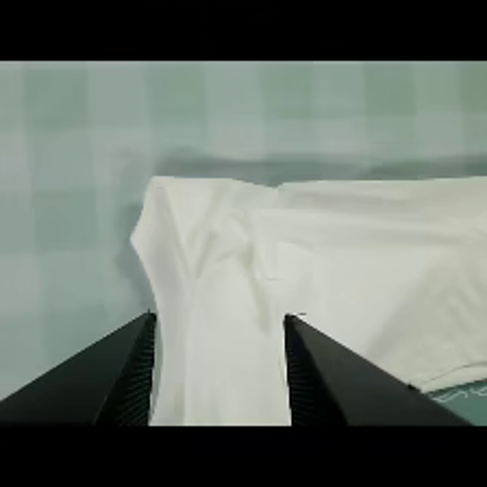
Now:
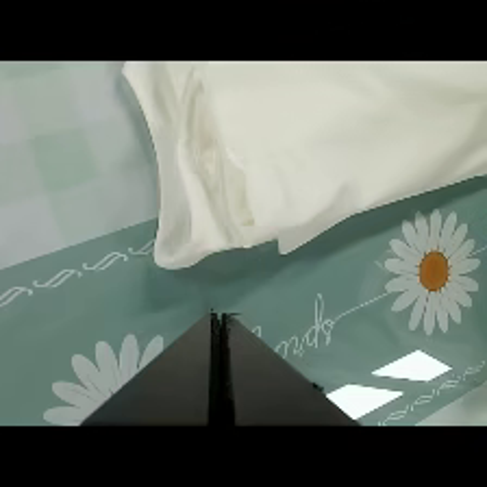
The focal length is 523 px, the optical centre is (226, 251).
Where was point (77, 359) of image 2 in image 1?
out of view
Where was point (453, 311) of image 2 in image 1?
out of view
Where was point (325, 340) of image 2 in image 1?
out of view
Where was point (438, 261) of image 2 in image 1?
out of view
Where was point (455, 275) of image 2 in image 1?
out of view
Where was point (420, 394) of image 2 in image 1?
out of view
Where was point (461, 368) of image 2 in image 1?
out of view
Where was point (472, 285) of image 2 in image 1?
out of view
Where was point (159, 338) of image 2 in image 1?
out of view
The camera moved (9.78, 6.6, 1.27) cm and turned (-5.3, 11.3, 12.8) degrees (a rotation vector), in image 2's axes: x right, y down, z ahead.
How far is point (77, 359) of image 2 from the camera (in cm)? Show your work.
In image 1: out of view, so can't triangulate
Estimated depth ~ 36.5 cm
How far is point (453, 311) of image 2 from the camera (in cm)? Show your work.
In image 1: out of view, so can't triangulate
Estimated depth ~ 50.9 cm
